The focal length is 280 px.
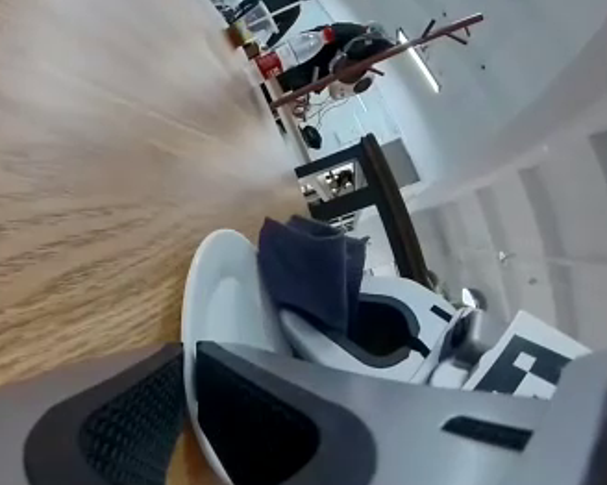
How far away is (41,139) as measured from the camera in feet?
0.21

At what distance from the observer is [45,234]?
0.06 meters

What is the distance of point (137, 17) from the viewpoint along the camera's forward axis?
0.16 metres

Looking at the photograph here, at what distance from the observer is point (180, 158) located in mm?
169

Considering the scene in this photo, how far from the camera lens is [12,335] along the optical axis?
0.150 feet

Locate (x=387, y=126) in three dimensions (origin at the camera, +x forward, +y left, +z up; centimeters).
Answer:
(514.2, -162.0, 203.1)

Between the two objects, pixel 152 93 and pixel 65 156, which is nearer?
pixel 65 156

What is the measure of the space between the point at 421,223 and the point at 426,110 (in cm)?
217.3

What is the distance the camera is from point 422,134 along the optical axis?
5050 millimetres

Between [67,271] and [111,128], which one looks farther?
[111,128]

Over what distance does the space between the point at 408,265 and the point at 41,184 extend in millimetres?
917

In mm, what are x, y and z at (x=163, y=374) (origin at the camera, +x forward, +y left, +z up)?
(86, 45, -48)

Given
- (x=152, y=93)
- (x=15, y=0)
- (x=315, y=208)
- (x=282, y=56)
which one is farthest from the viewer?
(x=315, y=208)

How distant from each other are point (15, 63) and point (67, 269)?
0.08m

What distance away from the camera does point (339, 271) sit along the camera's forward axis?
0.576 ft

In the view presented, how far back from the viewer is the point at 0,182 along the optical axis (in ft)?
0.16

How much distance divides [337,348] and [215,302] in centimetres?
8.7

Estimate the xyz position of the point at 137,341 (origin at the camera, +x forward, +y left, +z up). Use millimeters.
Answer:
(94, 61, -41)

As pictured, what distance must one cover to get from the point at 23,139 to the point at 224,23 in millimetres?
833

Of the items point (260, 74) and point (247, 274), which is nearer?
point (247, 274)

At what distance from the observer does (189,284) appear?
12.0cm

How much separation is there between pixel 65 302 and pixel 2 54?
0.320 feet

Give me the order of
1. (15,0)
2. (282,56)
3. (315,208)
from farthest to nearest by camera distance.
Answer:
1. (315,208)
2. (282,56)
3. (15,0)
